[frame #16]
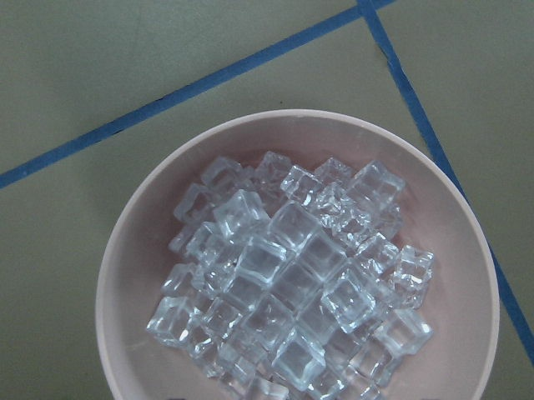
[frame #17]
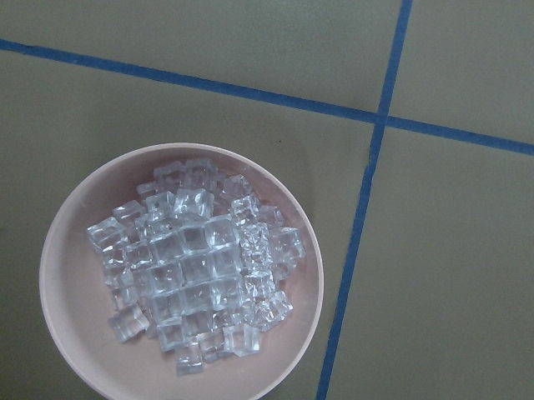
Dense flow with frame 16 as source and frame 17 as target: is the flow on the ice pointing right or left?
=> left
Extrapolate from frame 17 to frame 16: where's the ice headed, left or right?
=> right
